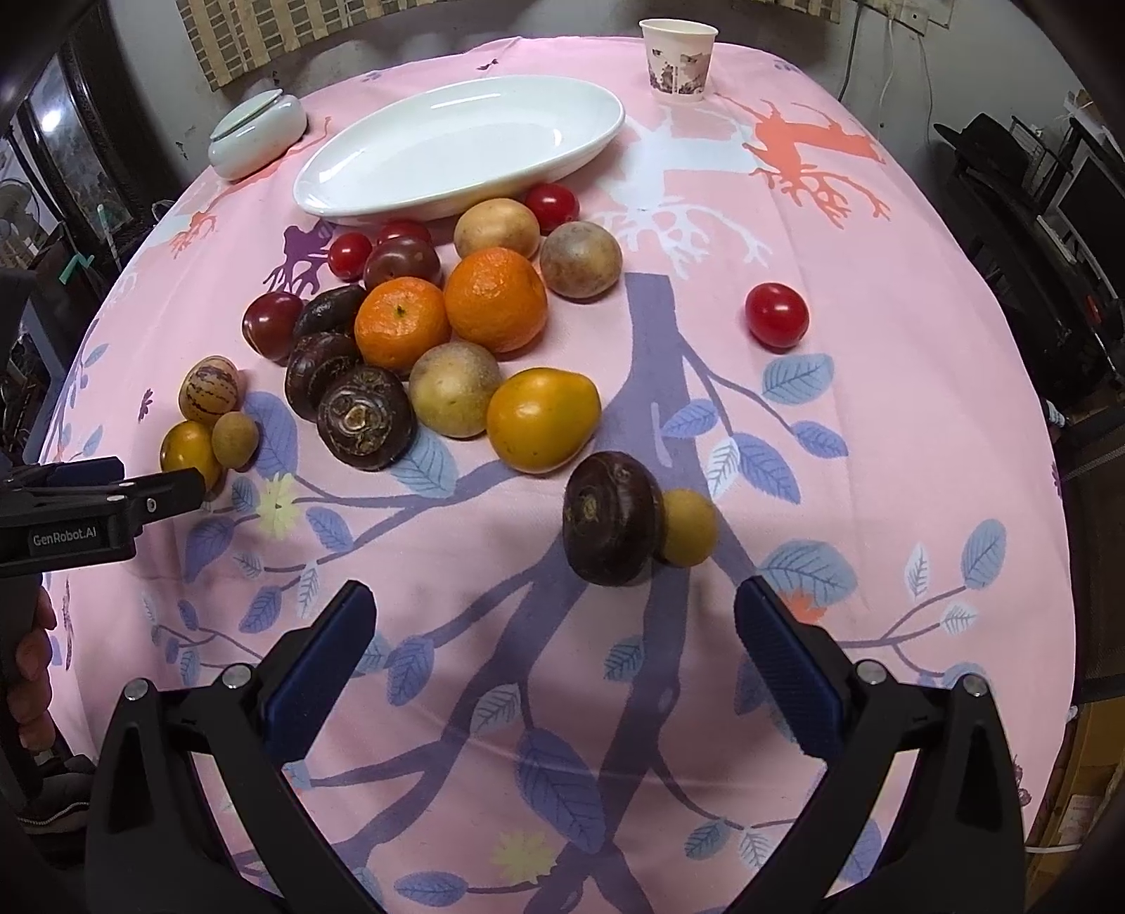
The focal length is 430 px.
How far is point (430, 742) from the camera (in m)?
0.133
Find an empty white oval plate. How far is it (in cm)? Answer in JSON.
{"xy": [458, 143], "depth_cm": 27.9}
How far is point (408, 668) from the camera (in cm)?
14.5
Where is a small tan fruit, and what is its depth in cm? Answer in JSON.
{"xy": [688, 528], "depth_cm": 13.8}
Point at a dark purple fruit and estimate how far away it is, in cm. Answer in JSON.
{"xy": [612, 517], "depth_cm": 13.1}
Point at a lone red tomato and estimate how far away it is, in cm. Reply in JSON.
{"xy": [775, 315], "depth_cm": 16.9}
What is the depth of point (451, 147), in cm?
27.6
